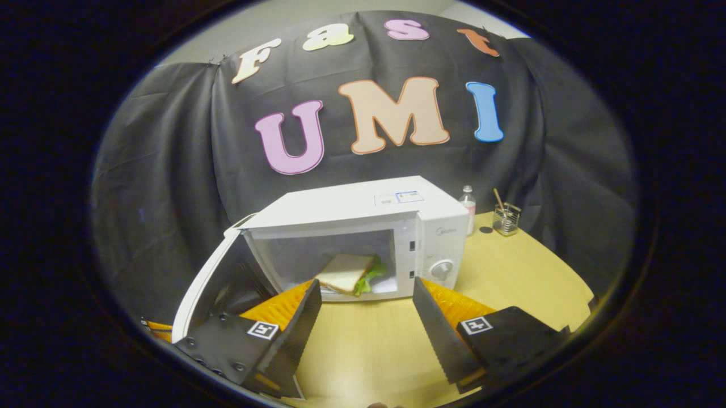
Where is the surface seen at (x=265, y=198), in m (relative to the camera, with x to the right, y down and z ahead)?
(-0.402, -0.048, 0.665)

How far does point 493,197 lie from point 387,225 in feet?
2.151

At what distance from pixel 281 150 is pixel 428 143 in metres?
0.544

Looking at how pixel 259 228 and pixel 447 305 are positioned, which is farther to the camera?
pixel 259 228

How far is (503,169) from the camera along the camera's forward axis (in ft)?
1.927

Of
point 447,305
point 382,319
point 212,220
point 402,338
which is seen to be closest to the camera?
point 447,305

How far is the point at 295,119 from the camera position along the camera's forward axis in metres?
0.551

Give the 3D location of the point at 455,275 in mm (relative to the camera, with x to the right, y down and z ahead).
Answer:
(178, 146, 290)

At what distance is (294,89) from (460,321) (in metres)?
0.777

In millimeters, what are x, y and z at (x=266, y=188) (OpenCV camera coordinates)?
(-389, -89, 651)

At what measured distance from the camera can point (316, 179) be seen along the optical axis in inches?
25.14

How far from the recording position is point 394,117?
0.540 meters

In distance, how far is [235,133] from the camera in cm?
55.7

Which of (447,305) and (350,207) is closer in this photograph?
(447,305)

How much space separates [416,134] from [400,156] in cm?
11.3

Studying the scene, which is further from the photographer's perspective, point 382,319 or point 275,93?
point 275,93

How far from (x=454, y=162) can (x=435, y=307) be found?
0.652 m

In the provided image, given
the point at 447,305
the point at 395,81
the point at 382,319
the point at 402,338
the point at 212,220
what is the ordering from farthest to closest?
the point at 212,220 → the point at 395,81 → the point at 382,319 → the point at 402,338 → the point at 447,305

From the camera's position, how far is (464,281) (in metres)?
0.372

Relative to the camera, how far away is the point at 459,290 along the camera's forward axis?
346 mm

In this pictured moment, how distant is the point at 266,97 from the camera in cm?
50.1

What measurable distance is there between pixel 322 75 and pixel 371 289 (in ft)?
2.596

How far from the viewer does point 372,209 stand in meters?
0.299
